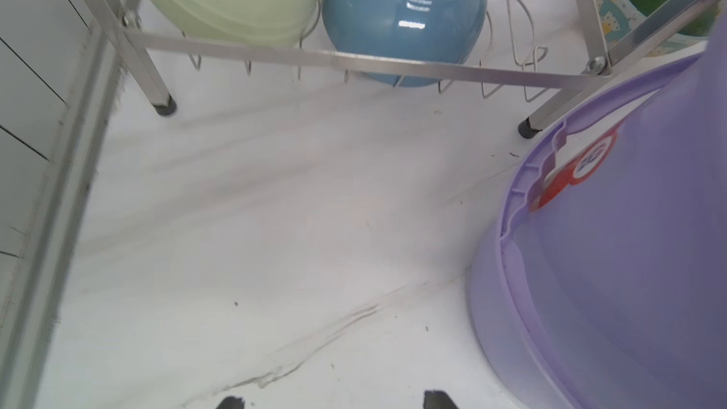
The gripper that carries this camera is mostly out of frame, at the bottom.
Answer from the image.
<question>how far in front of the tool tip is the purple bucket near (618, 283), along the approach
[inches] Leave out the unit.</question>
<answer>1.8</answer>
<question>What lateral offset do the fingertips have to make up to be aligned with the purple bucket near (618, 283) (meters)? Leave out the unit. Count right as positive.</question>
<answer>+0.120</answer>
